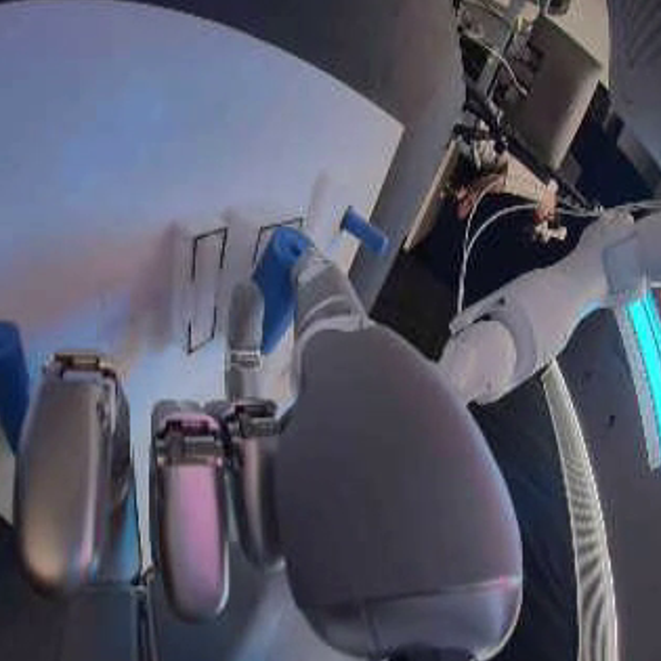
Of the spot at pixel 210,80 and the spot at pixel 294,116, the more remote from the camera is the spot at pixel 294,116.
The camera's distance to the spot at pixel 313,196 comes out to 0.20 m.
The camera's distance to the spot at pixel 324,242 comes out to 0.24 m.
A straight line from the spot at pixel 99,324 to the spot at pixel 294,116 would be 0.13 m long.
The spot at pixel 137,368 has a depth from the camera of 0.12 m.
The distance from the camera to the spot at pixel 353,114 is 0.19 m.
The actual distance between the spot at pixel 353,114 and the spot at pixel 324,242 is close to 0.09 m.
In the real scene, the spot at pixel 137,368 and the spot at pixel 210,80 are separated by 0.11 m, point to point.
